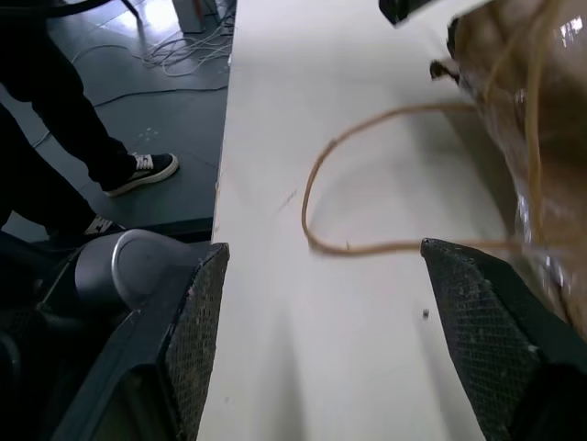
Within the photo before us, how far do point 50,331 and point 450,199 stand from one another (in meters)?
0.330

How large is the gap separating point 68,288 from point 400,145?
31.1 cm

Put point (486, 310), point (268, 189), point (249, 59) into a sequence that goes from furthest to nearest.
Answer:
point (249, 59), point (268, 189), point (486, 310)

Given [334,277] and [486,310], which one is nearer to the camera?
[486,310]

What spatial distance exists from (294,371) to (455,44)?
0.189m

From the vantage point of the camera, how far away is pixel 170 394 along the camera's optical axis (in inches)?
2.44

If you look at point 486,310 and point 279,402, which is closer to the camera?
point 486,310

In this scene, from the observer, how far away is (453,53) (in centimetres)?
20.0

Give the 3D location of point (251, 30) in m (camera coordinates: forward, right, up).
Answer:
(0.345, -0.037, 0.184)

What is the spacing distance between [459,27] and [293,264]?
0.155 meters

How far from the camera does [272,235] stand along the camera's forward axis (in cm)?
20.2

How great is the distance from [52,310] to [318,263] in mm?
269

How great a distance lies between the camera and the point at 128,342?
62 millimetres

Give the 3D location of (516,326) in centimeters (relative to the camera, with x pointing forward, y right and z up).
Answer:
(6.3, 4.0, -1.8)

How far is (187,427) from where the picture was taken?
2.67 inches

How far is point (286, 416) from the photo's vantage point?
0.148m

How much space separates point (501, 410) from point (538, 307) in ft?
0.067

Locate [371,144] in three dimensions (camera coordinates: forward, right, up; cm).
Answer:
(23.4, 5.2, 5.0)

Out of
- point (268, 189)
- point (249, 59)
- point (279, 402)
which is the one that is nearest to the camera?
point (279, 402)

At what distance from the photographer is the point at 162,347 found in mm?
61

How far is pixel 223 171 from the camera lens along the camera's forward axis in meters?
0.239

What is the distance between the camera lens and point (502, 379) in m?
0.066
